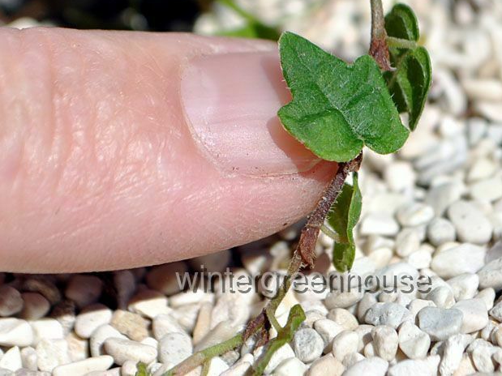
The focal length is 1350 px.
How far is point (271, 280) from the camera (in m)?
0.11
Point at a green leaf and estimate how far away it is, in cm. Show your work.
Location: (336, 103)
Endpoints: (280, 51), (393, 151)
Apparent size = sqrt((393 - 280)^2 + (151 - 51)^2) = 151 px
True size: about 1.1 cm
Depth = focal length * true size / apparent size = 1350 * 1.1 / 151 = 9.8 cm
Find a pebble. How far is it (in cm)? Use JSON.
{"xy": [458, 260], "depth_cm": 10.6}
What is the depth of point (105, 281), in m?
0.11
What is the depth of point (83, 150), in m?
0.10
